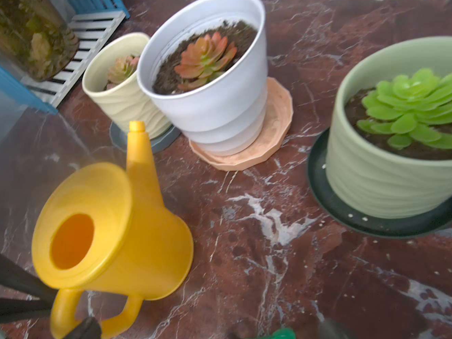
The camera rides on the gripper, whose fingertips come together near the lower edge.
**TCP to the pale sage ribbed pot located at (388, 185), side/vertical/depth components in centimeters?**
12.5 cm right / 2.2 cm up / 8.6 cm forward

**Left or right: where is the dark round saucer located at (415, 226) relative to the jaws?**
right

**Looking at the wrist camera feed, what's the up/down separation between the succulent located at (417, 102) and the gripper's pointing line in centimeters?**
7.1 cm up

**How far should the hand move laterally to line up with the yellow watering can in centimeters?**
6.8 cm left

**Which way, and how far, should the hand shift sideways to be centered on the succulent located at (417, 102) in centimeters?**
14.1 cm right

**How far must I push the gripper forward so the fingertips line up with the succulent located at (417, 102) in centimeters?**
approximately 10.5 cm

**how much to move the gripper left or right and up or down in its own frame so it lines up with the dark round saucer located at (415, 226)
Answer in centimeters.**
17.3 cm right / 2.0 cm down

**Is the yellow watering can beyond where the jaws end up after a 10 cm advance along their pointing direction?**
nope

